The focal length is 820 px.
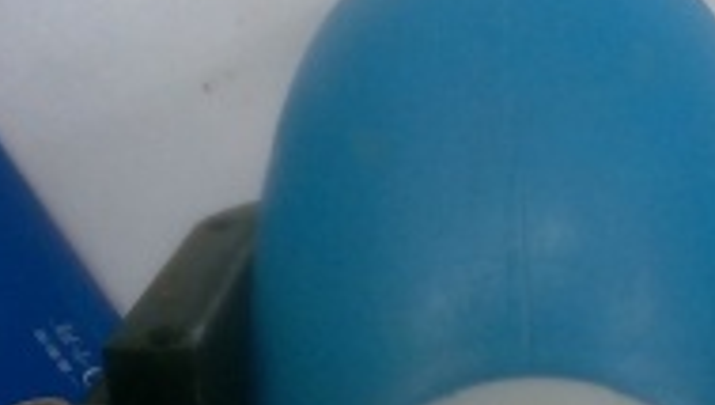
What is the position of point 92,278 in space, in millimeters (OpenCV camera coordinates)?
(-78, 23, 252)

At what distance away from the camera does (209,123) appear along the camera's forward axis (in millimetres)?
237

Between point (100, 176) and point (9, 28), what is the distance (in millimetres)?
47

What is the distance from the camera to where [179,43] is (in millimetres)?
234

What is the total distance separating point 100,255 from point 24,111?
4.6cm

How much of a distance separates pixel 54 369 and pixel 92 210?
5.2 centimetres

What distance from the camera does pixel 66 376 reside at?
0.710ft

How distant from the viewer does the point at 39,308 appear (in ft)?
0.731

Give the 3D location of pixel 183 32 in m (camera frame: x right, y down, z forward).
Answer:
(-0.047, -0.047, 0.233)

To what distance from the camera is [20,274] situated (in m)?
0.223

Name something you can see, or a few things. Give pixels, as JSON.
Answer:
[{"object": "bottle", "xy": [535, 251]}]

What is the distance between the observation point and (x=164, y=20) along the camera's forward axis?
23.3cm

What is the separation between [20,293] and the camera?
21.9cm

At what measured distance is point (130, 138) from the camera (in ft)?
0.793
